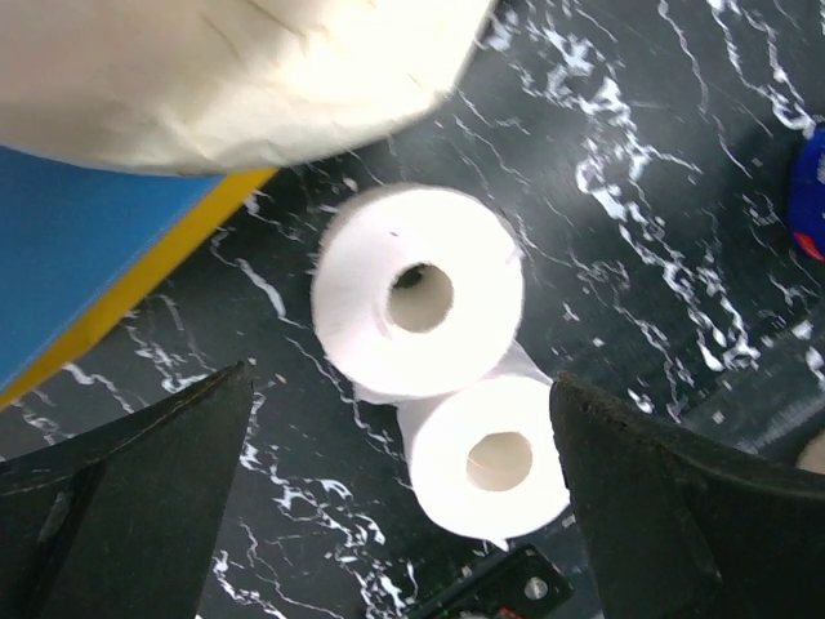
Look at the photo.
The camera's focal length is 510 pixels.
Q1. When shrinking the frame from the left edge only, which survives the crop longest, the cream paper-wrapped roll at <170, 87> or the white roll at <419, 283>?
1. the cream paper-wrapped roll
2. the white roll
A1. 2

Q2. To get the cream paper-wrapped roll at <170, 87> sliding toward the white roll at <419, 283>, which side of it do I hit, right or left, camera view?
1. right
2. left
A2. 2

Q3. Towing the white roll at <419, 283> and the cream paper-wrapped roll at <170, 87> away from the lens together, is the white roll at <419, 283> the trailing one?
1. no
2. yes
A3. 1

